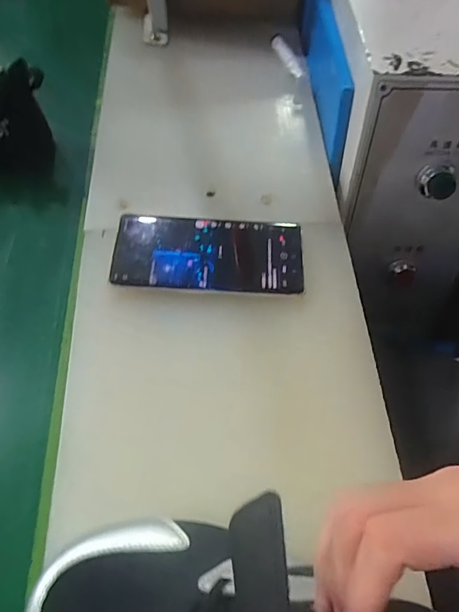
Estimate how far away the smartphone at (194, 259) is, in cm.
37.8
